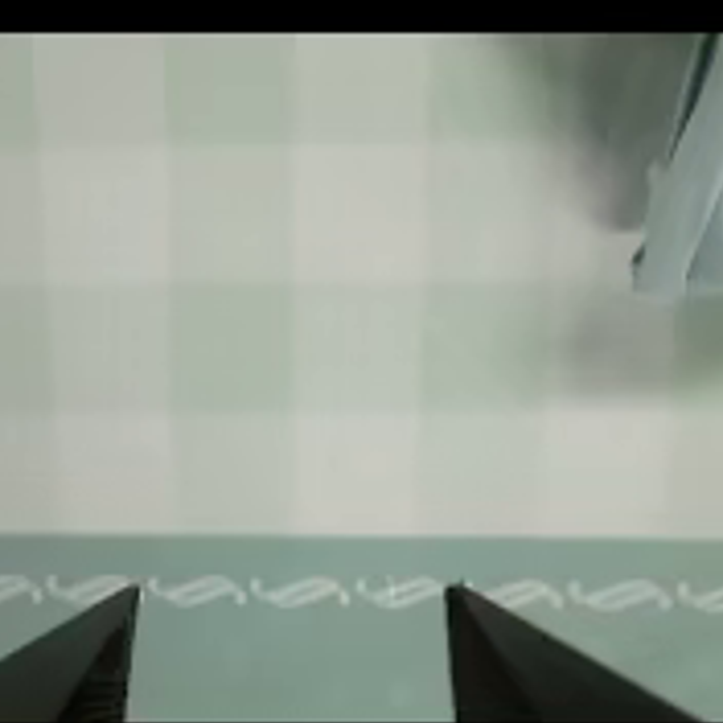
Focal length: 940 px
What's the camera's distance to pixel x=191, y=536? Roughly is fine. ~32 cm
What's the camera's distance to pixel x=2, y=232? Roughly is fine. ~30 cm
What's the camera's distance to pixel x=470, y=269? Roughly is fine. ~31 cm
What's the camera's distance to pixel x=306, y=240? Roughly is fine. ~30 cm
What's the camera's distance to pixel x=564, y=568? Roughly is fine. ~32 cm
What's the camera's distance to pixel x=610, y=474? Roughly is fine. ~32 cm
